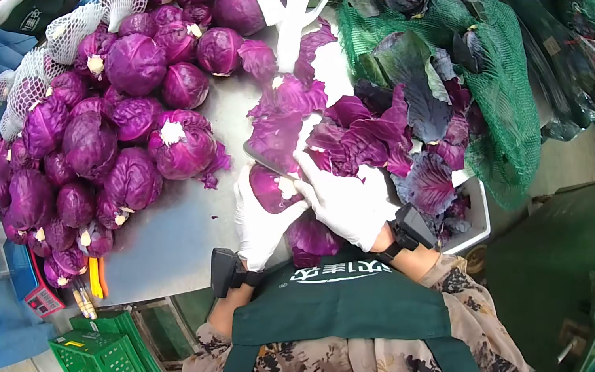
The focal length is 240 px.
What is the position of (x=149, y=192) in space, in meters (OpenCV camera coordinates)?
(-0.261, 0.016, 0.374)

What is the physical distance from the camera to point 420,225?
0.945 ft

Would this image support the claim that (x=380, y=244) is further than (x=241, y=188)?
No

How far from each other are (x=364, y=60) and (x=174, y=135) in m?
0.352

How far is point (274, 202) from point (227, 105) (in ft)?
0.802

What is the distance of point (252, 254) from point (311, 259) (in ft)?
0.338

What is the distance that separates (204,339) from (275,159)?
0.308 metres

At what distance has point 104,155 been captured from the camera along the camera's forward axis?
282mm

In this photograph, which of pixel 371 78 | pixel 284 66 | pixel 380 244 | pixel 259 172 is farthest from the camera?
pixel 284 66

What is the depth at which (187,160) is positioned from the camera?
0.356m

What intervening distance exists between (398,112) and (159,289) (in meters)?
0.571

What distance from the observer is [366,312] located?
0.217m

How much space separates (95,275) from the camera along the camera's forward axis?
41.0 centimetres

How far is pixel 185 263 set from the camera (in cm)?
42.9

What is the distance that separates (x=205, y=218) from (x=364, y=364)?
373mm

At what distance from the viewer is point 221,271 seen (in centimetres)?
30.6

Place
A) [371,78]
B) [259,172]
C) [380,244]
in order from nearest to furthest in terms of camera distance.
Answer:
[380,244] < [259,172] < [371,78]

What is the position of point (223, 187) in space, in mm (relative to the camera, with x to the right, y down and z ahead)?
(-139, 4, 442)

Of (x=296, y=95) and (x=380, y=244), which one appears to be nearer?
(x=380, y=244)

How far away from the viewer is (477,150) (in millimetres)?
425

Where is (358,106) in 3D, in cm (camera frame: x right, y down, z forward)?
(10.3, -13.1, 38.4)

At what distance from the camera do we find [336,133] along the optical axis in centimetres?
42.3

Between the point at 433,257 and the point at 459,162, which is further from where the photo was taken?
the point at 459,162
